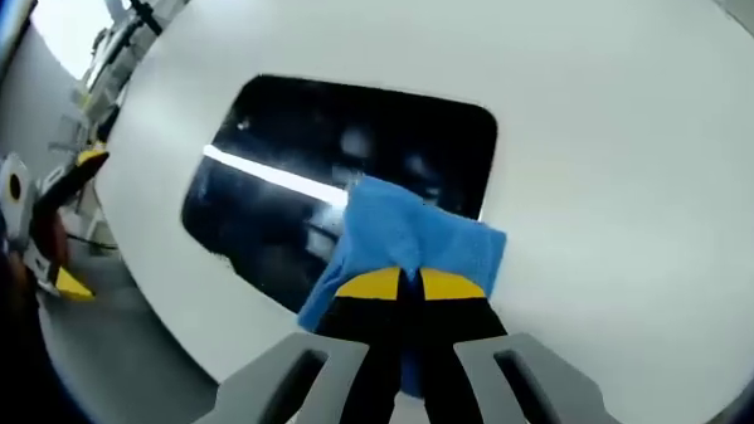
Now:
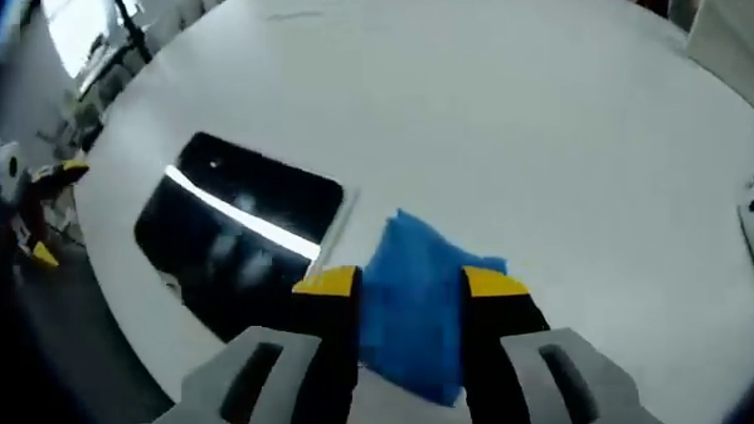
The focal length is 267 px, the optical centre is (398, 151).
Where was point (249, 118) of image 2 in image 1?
[324, 53]
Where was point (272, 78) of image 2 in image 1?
[339, 9]
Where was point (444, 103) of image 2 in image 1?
[556, 31]
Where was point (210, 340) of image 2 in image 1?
hidden
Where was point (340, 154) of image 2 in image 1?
[468, 81]
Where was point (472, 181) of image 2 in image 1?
[607, 111]
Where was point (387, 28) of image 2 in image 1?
out of view
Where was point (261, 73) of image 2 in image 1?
[320, 6]
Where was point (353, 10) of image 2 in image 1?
out of view
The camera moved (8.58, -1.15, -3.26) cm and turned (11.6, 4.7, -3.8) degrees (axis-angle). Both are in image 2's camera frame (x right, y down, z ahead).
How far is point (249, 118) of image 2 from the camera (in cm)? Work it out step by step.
In image 1: (324, 53)
Lens distortion: too large to triangulate
Estimated depth ≈ 26.5 cm
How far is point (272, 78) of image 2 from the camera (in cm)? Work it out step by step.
In image 1: (339, 9)
Lens distortion: too large to triangulate
Estimated depth ≈ 31.1 cm
